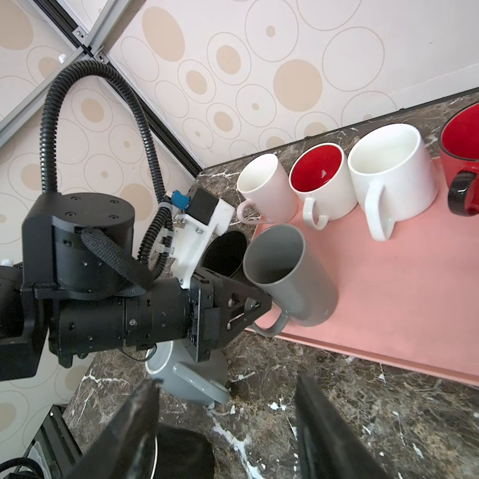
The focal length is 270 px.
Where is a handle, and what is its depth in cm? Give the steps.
Location: (208, 386)
Edges: (176, 364), (228, 399)
Apparent size = √((228 - 176)² + (399 - 364)²) = 63 px
Actual size ≈ 8.0 cm
Depth = focal length · actual size / apparent size = 270 · 8.0 / 63 = 34.3 cm
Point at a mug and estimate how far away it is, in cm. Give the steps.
Location: (390, 158)
Edges: (376, 129), (409, 218)
Apparent size = √((409 - 376)² + (218 - 129)²) = 95 px
Actual size ≈ 11.5 cm
Depth = focal length · actual size / apparent size = 270 · 11.5 / 95 = 32.7 cm
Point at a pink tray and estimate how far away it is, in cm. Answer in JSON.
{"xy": [467, 303], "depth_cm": 26.7}
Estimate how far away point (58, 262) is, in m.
0.179
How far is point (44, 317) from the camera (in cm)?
20.1
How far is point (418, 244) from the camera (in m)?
0.327
